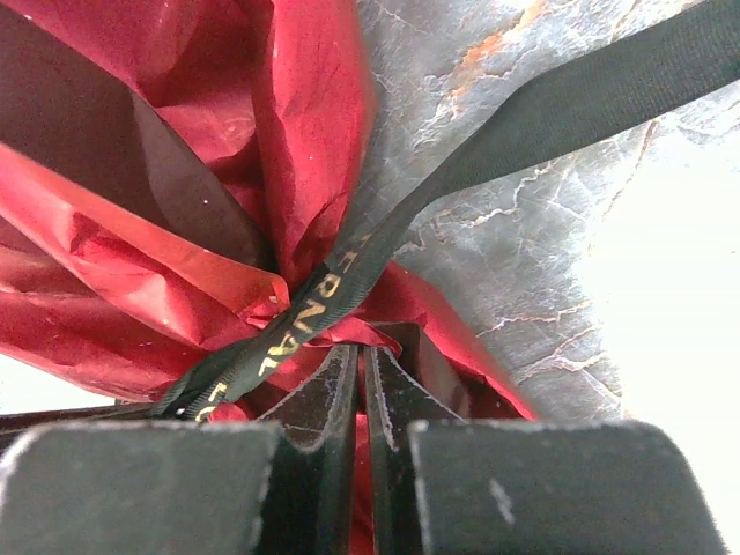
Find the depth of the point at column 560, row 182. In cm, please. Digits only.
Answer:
14.0
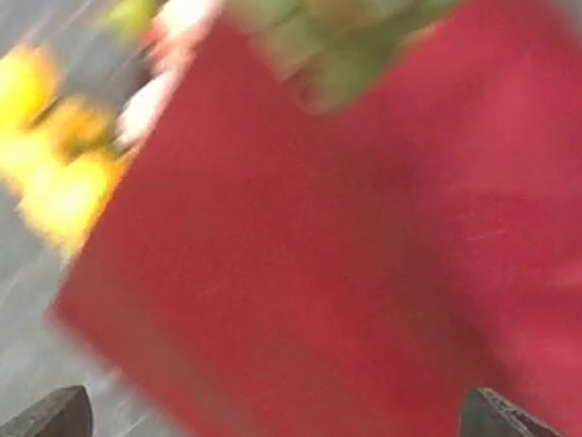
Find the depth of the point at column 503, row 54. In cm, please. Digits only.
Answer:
39.7
